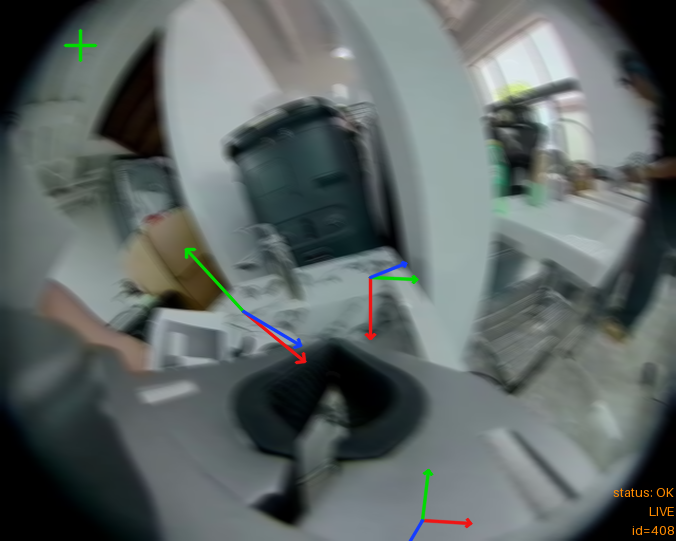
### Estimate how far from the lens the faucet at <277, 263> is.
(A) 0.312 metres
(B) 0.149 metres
A

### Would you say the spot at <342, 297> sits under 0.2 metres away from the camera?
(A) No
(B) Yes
A

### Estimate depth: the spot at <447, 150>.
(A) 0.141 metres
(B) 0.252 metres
B

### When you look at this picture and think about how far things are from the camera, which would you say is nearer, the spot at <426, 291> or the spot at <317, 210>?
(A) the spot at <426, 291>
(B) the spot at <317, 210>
A

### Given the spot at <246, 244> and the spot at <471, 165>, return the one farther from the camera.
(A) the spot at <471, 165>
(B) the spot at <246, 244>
B

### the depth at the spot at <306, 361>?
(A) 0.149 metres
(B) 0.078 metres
B

